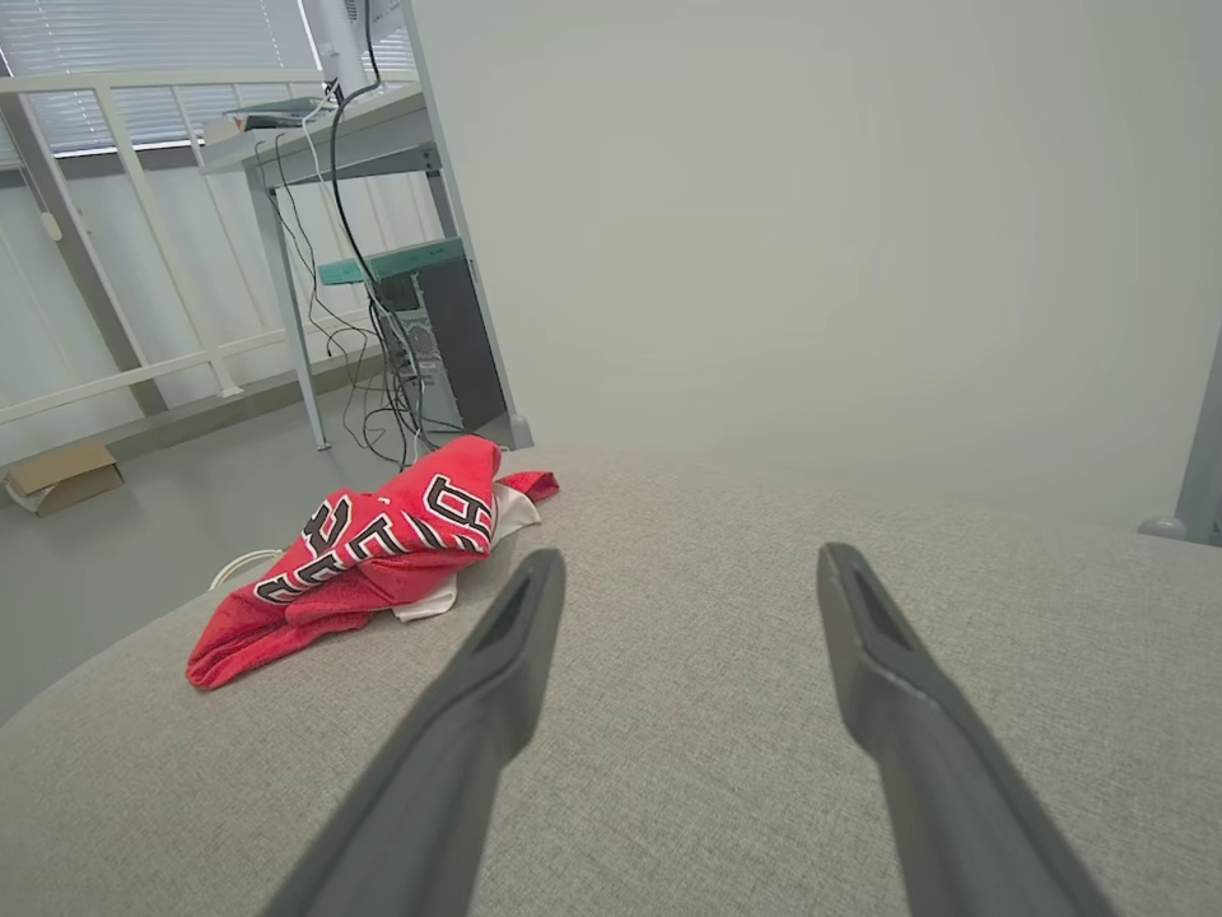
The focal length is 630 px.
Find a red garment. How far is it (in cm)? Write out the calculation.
Position in the image: (391, 539)
Opposite edges: (205, 628), (492, 490)
Apparent span = √((492 - 205)² + (628 - 490)²) = 318 px
Real span ≈ 17.4 cm
Depth = focal length × real span / apparent span = 630 × 17.4 / 318 = 34.5 cm
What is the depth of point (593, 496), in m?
0.473
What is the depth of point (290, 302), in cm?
152.2
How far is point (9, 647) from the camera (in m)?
1.030
